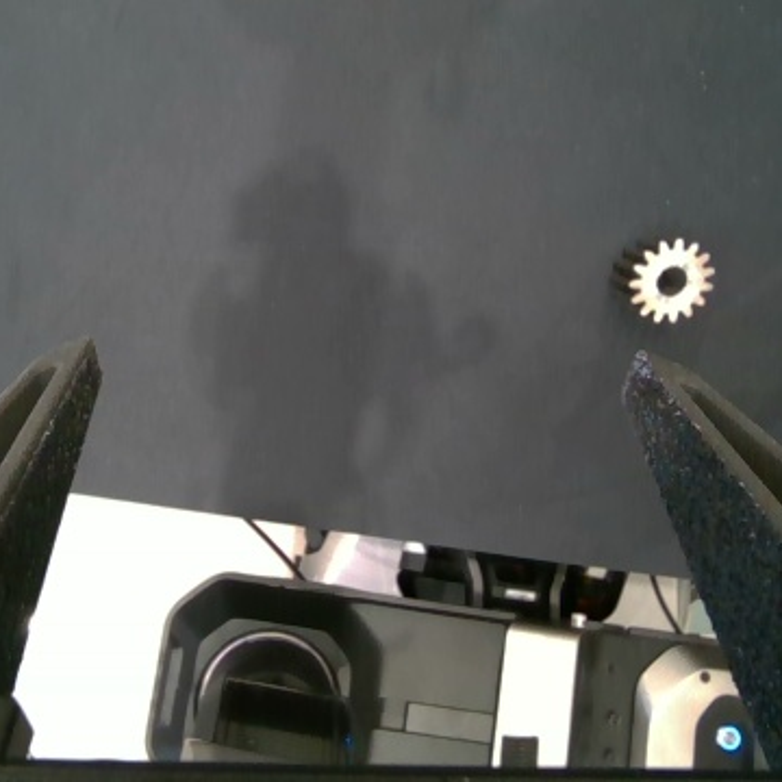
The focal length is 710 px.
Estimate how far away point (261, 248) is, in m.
0.374
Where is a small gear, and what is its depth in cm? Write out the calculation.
Location: (663, 272)
Endpoints: (634, 292), (708, 267)
Size in pixels = √((708 - 634)² + (292 - 267)²) = 78 px
True size ≈ 3.8 cm
Distance from the camera = focal length × true size / size in pixels = 710 × 3.8 / 78 = 34.6 cm
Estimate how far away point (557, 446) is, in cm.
40.3
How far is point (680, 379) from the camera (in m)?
0.114
